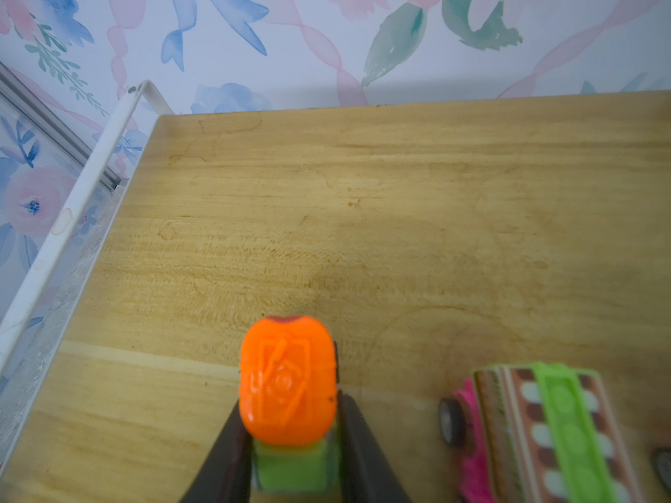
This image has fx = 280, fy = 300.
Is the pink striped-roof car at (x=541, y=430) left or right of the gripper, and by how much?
right: 0.057 m

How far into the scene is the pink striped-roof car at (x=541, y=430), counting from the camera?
~0.064 m

